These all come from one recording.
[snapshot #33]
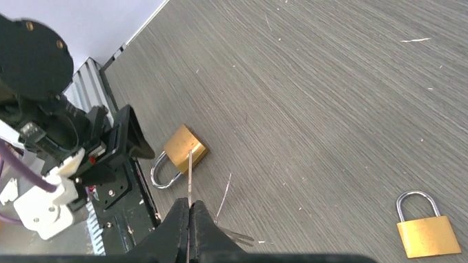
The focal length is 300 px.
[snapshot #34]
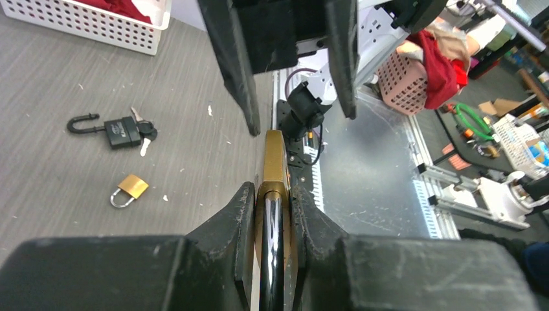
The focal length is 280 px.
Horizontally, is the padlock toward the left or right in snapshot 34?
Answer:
Left.
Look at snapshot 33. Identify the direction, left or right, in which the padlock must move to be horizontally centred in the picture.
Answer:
Left.
